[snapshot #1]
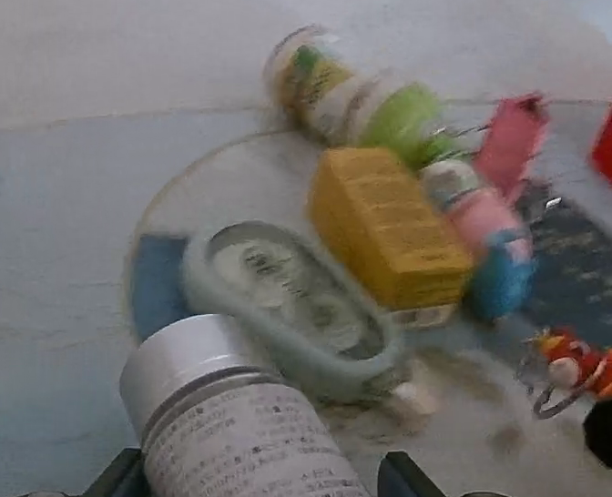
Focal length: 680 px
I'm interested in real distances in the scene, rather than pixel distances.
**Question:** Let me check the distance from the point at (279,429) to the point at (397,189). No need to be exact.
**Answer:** 14 cm.

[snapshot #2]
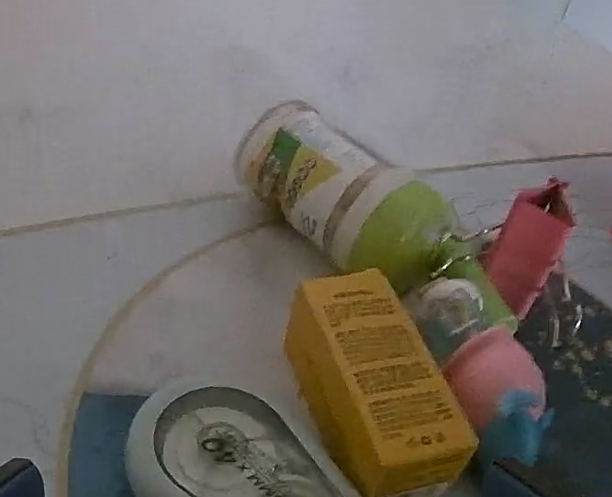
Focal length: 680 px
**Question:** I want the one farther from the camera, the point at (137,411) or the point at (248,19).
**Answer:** The point at (248,19).

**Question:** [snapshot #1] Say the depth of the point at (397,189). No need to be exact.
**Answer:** 24 cm.

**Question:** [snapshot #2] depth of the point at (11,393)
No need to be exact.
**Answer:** 19 cm.

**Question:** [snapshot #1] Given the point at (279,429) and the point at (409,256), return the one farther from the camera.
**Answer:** The point at (409,256).

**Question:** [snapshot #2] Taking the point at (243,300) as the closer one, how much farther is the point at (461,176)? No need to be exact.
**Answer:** 10 cm.

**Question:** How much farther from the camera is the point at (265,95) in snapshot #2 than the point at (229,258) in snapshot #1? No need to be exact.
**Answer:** 14 cm.

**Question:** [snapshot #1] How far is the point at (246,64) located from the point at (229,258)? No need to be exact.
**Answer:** 18 cm.

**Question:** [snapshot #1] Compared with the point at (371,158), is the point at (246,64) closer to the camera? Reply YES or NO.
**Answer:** NO.

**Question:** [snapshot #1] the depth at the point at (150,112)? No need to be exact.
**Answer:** 31 cm.

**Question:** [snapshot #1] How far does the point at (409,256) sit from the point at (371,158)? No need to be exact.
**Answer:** 6 cm.

